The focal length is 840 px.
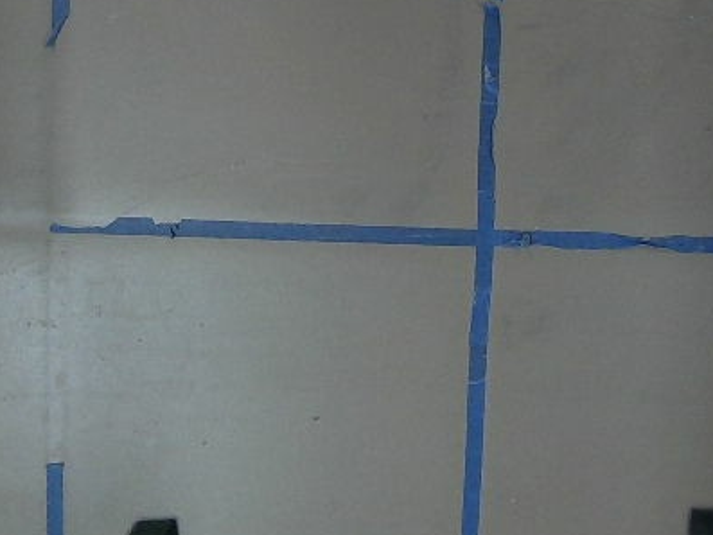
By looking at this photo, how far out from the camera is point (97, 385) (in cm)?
49.4

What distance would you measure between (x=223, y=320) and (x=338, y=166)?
11.2 cm

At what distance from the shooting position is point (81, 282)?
487 millimetres

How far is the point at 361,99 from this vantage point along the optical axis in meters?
0.470

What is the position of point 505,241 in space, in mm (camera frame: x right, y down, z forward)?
(86, -15, 479)

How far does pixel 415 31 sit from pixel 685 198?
18.1 cm

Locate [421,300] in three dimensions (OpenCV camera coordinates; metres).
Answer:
(0.037, 0.019, 0.484)

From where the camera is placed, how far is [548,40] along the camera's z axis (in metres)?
0.464

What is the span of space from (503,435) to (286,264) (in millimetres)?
162

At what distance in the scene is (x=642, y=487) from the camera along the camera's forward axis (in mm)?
496

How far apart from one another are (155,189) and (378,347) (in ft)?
0.516

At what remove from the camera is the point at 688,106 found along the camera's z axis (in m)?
0.468

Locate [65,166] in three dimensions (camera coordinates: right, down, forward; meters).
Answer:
(-0.166, -0.058, 0.478)

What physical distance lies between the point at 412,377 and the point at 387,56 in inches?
7.31

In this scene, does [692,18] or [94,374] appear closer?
[692,18]

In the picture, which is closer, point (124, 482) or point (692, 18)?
point (692, 18)

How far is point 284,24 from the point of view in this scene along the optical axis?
1.528ft

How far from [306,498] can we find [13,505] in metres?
0.174

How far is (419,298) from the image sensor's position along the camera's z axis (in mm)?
484

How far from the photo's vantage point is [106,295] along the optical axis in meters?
0.487
